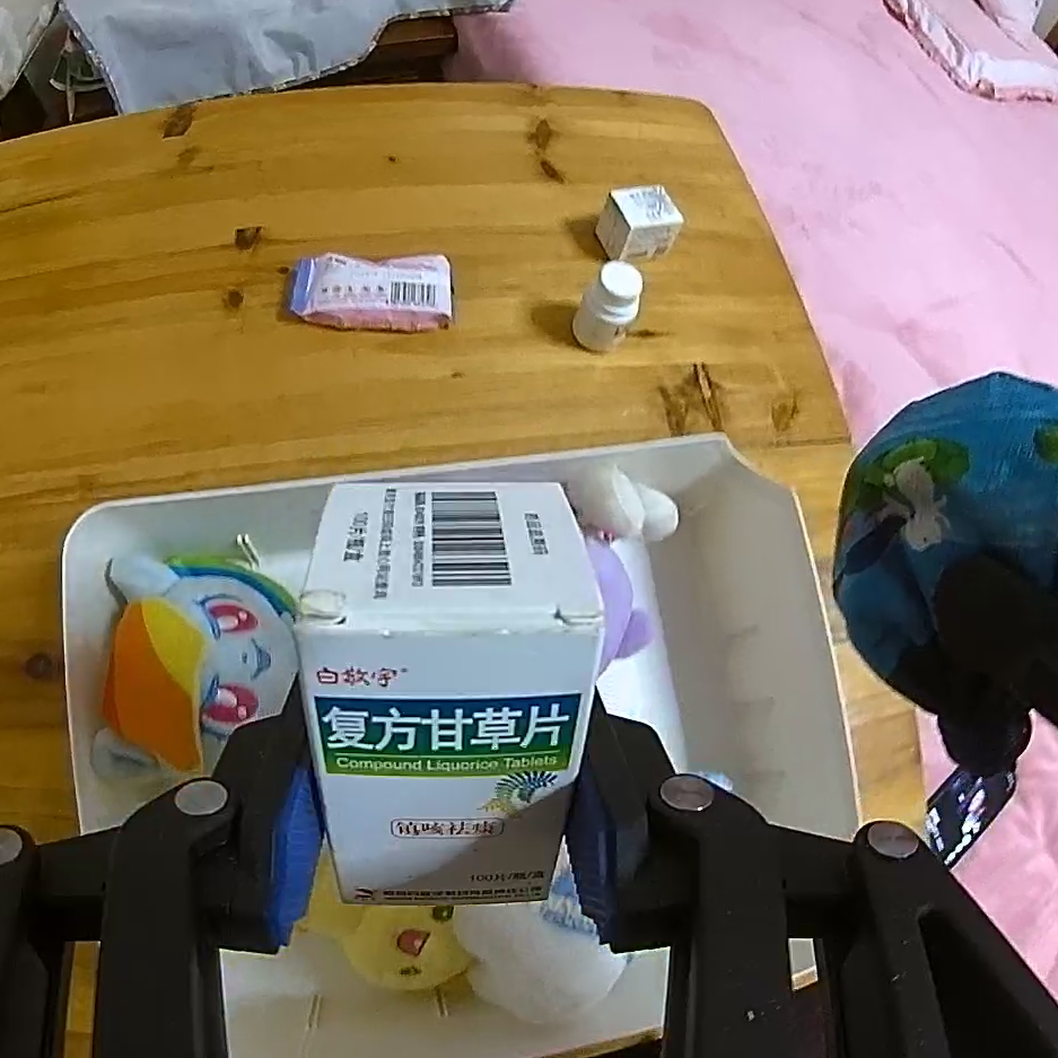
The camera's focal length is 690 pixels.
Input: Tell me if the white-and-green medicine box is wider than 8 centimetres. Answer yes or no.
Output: no
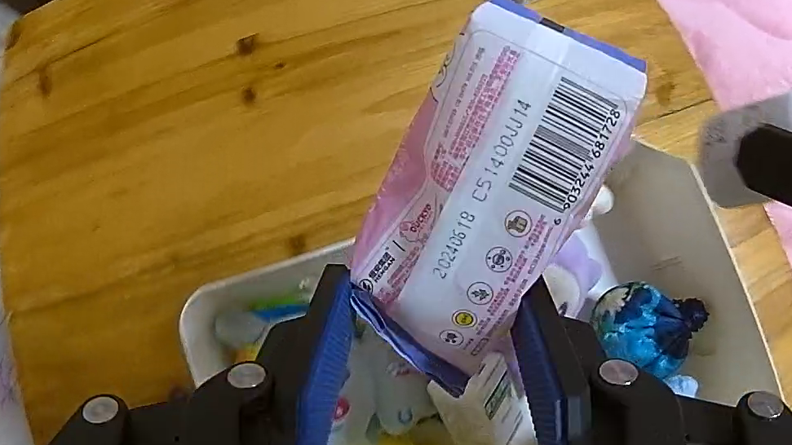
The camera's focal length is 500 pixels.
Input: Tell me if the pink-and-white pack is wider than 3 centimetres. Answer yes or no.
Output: yes
